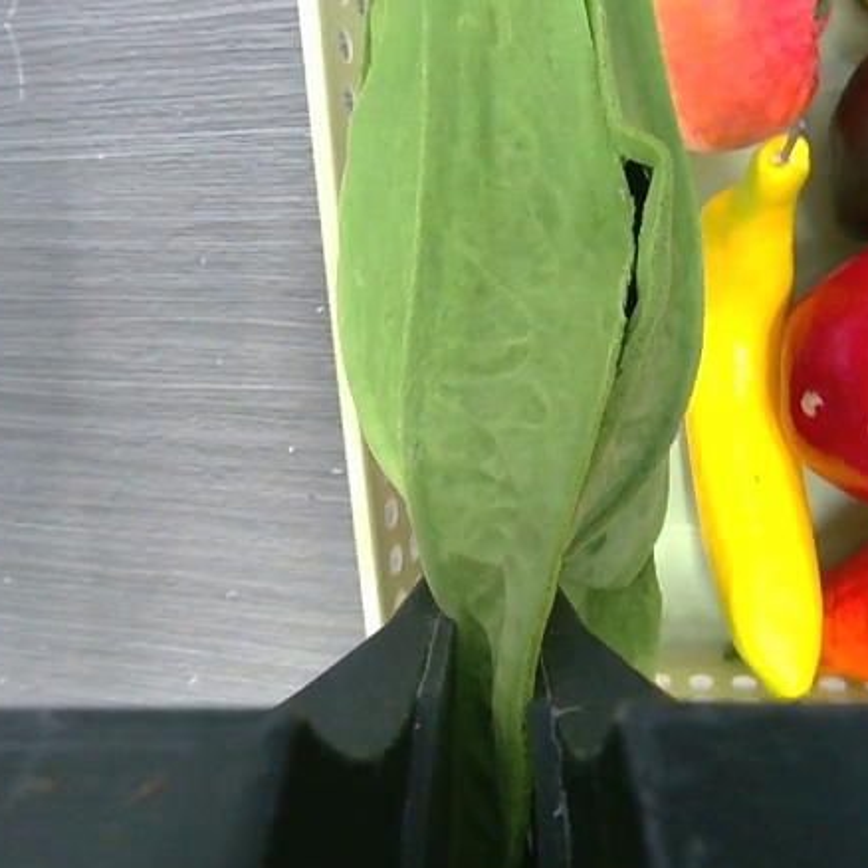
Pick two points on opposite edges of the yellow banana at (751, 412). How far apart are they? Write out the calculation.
Real size ≈ 14.8 cm
Endpoints: (745, 178), (758, 675)
Size in the image = √((758 - 745)² + (675 - 178)²) = 497 px
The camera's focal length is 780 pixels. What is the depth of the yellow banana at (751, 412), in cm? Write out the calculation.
Distance = focal length × real size / size in the image = 780 × 14.8 / 497 = 23.2 cm
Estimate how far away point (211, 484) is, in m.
0.33
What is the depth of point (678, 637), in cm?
29.5
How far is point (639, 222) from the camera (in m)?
0.11
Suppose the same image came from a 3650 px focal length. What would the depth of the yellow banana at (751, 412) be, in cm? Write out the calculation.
Distance = focal length × real size / size in the image = 3650 × 14.8 / 497 = 108.7 cm
